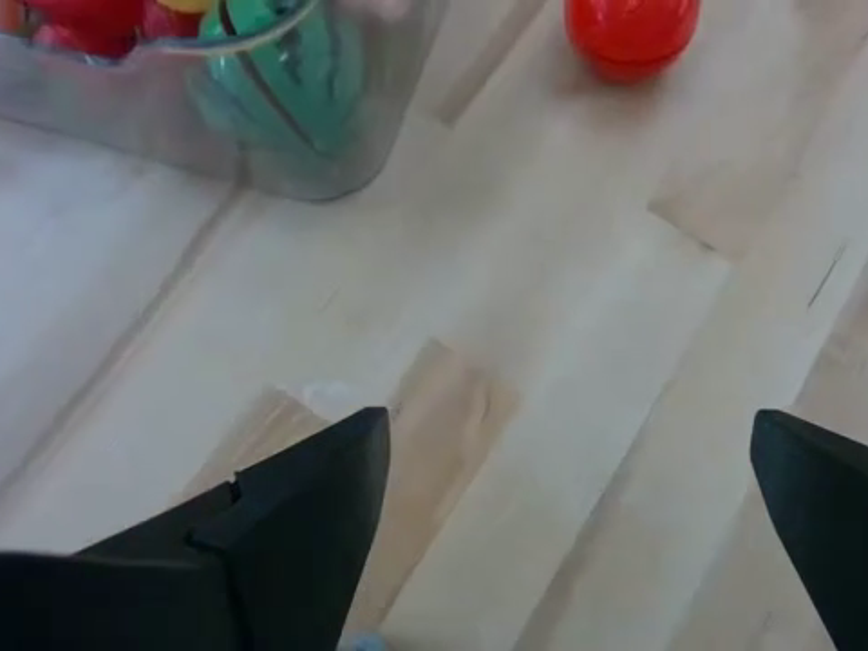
In camera coordinates, the red ball located at (630,35) has a depth of 23 centimetres.
Measured sideways from the fingers, the position of the red ball located at (630,35) is 3 centimetres right.
